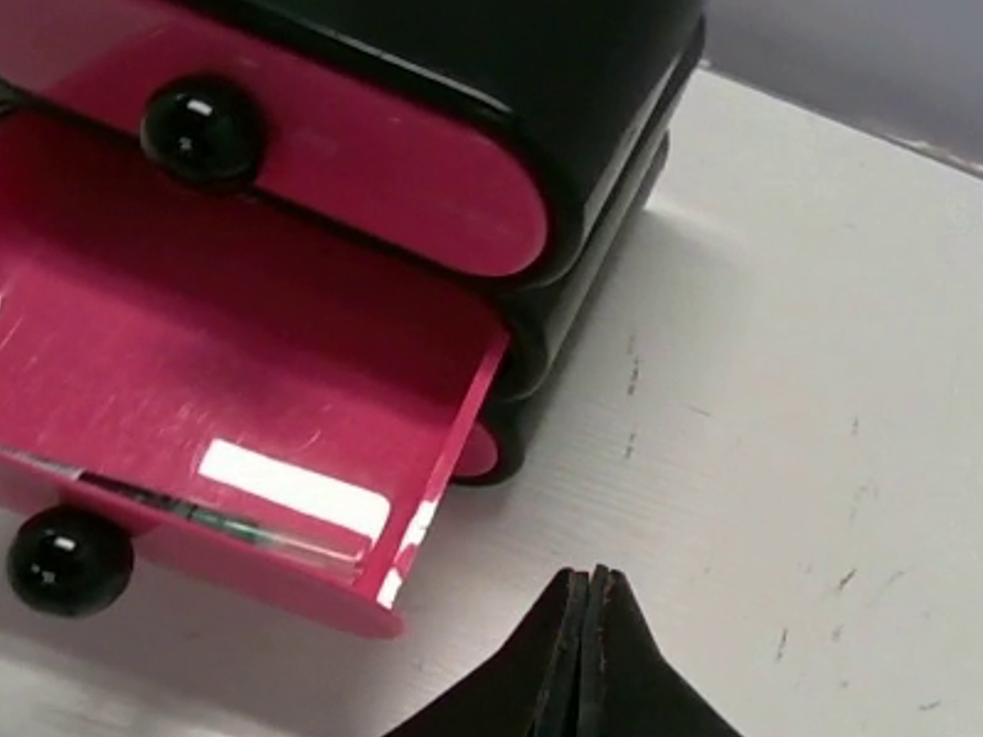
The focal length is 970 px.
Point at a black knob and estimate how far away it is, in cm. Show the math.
Position in the image: (70, 558)
Edge pixels: (52, 615), (87, 510)
Size in pixels = √((87 - 52)² + (615 - 510)²) = 111 px
Actual size ≈ 2.9 cm
Depth = focal length · actual size / size in pixels = 970 · 2.9 / 111 = 25.3 cm
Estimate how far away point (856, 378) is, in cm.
46.5
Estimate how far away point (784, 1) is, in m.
0.548
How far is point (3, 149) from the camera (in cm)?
29.1
